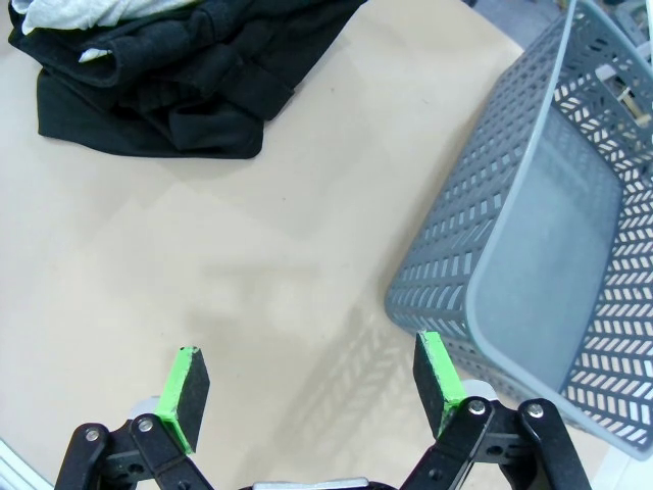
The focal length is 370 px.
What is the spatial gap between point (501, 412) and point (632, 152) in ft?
1.229

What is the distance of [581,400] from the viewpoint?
254 mm

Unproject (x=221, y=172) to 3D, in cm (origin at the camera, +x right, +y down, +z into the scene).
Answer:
(-7.3, -5.6, 25.0)

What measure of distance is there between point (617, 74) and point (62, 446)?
1.843 ft

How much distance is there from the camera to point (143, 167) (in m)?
0.239

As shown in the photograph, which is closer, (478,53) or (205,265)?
(205,265)

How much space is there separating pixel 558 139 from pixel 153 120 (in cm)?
36.5

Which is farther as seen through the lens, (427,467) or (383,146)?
(383,146)

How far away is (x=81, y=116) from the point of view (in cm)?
21.7

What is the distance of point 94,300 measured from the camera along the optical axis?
0.221 metres

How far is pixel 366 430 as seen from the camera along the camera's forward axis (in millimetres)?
248

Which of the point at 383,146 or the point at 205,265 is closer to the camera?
the point at 205,265

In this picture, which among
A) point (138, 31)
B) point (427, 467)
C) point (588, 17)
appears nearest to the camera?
point (427, 467)

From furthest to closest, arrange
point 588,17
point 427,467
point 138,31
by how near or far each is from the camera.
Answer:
point 588,17
point 138,31
point 427,467

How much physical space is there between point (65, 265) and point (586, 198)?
0.466 metres

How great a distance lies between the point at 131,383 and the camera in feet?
0.722

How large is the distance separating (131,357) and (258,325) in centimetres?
9.3

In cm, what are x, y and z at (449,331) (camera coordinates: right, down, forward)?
(5.9, 3.8, 17.0)

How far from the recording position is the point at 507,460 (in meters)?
0.088

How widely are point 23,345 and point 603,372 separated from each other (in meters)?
0.472

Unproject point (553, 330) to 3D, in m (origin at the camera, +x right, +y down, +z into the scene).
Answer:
(0.204, 0.070, 0.285)

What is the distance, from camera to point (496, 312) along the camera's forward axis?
0.274 metres

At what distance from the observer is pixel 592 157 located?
1.064 feet
